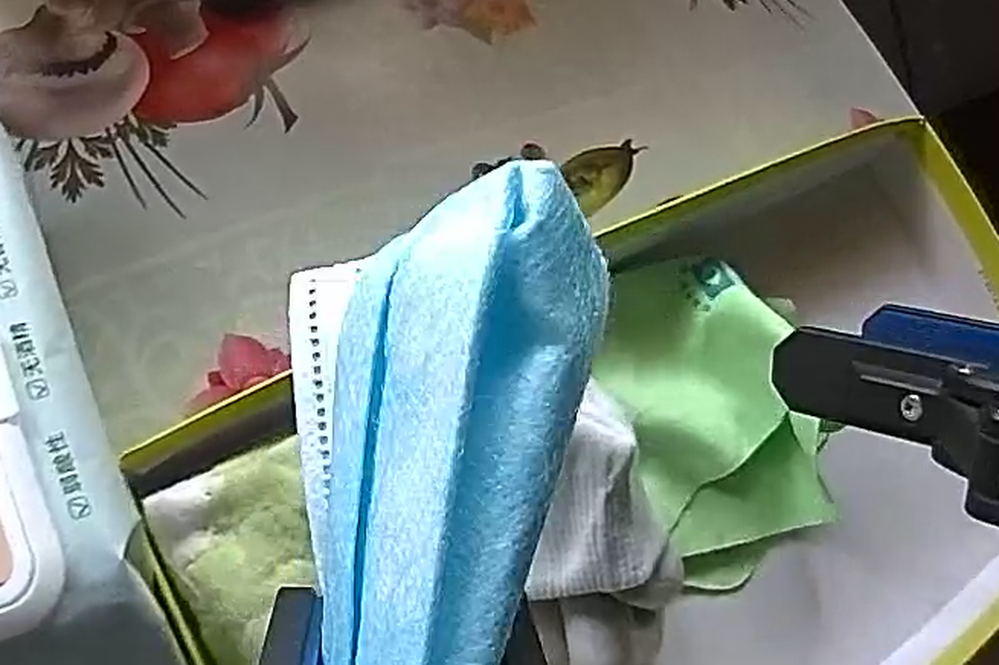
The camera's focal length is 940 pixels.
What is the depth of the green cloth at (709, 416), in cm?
27.1
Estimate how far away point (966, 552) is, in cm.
26.9
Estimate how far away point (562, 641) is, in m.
0.21
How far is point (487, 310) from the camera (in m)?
0.09
